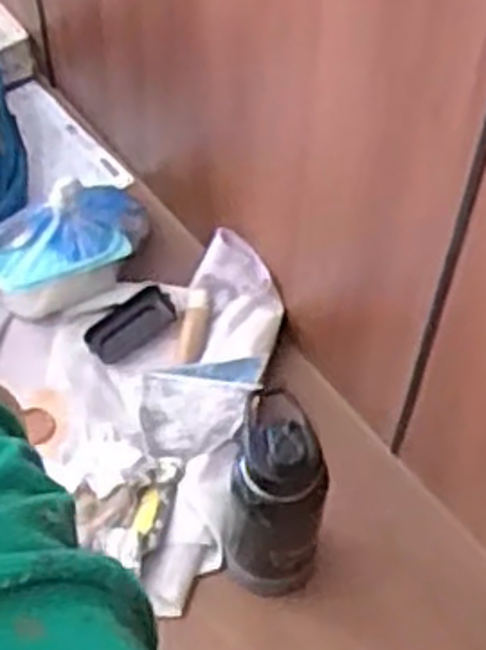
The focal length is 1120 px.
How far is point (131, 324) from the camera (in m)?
1.288
